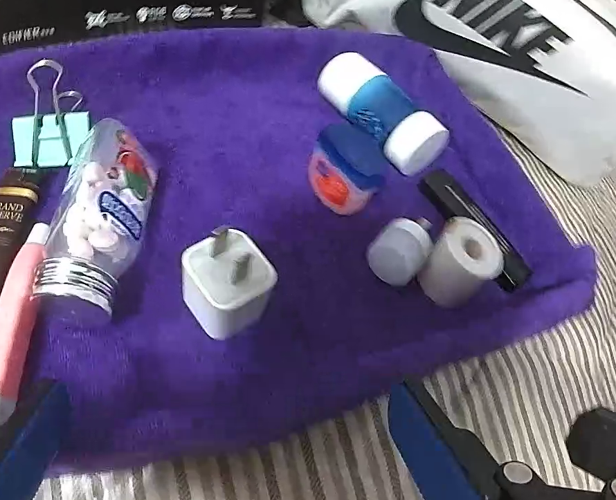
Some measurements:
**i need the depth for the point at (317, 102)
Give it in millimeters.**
253 millimetres

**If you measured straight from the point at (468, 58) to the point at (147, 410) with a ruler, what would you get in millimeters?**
287 millimetres

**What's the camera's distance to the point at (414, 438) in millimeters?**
98 millimetres

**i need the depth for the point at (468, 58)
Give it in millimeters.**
263 millimetres

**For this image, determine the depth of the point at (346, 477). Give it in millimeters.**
145 millimetres

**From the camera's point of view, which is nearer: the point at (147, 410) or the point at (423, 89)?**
the point at (147, 410)

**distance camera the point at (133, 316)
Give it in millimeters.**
153 millimetres

